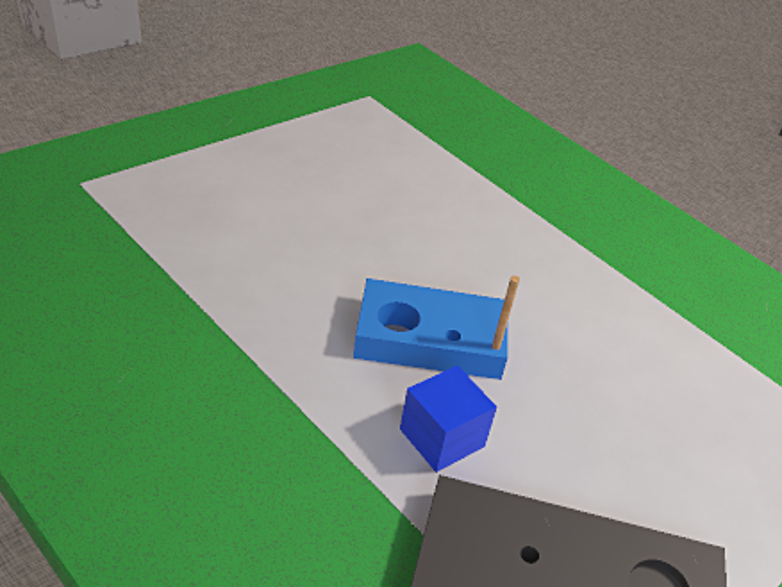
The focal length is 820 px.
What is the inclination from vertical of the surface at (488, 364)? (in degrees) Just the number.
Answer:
1
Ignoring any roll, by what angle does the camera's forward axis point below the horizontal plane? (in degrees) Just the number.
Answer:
41
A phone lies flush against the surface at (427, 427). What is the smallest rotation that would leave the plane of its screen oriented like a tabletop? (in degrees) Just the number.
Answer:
89
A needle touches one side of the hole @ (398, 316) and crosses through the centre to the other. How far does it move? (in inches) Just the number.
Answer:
1.1
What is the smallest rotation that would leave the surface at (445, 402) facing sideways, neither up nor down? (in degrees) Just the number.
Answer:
90
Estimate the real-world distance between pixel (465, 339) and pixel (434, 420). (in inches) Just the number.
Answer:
3.5
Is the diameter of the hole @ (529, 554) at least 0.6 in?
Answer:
No.
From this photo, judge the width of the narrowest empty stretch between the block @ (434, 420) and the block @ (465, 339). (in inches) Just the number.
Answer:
1.2
